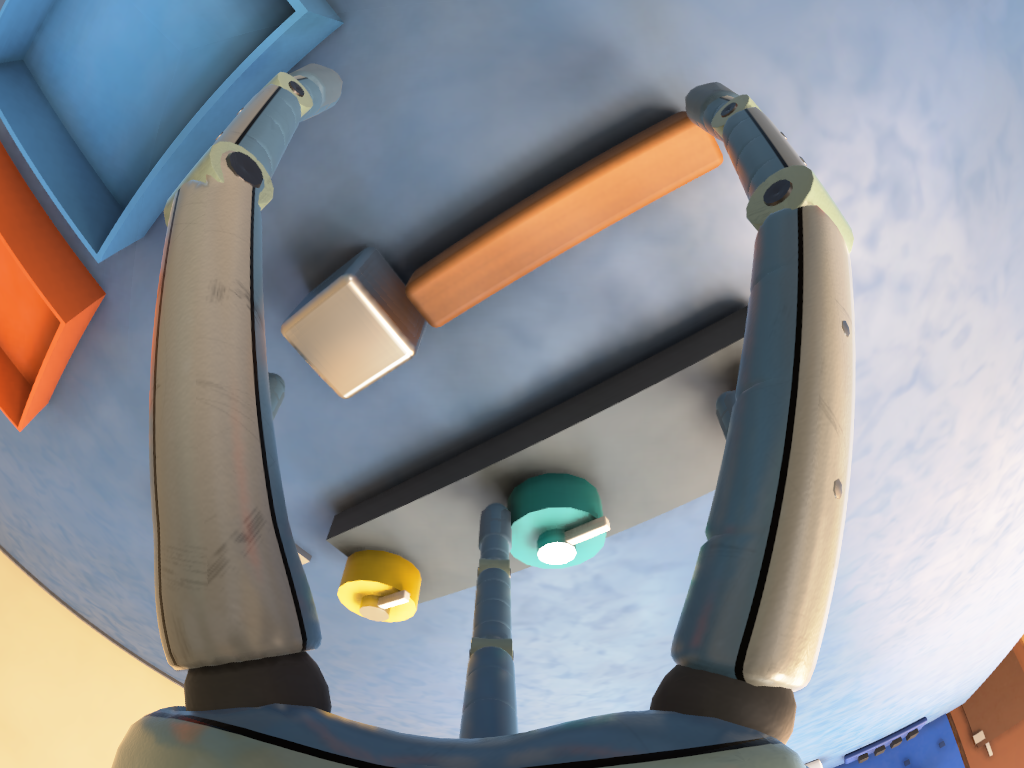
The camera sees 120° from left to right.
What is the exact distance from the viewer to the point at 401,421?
243 mm

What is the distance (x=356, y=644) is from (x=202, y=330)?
1.426 ft

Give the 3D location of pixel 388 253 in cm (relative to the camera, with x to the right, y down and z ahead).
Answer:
(-5.1, -5.4, 19.5)

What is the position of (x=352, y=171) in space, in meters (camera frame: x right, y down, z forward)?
(-0.063, -0.084, 0.175)

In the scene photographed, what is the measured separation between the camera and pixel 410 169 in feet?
0.575

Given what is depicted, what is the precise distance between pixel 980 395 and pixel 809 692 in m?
0.536

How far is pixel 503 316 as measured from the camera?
0.691 feet

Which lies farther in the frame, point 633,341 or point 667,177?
point 633,341

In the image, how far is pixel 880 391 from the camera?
23.0 centimetres

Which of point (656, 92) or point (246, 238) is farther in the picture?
point (656, 92)

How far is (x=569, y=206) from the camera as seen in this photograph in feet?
0.532

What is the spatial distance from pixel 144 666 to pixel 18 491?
0.439 m

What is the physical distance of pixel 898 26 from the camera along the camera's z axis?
12.4cm

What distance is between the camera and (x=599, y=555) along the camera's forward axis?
30.3 centimetres

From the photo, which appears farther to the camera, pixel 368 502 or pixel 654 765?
pixel 368 502

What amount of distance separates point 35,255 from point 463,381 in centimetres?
24.2

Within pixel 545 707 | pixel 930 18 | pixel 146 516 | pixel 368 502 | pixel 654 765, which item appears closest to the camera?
pixel 654 765

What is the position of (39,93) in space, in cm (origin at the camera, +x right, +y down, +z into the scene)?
(-23.6, -14.5, 13.0)

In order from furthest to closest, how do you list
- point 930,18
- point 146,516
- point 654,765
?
1. point 146,516
2. point 930,18
3. point 654,765

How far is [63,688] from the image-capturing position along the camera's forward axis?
403 mm

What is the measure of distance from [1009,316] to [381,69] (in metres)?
0.379

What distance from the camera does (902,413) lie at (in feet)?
0.782

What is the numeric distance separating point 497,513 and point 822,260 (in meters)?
0.188
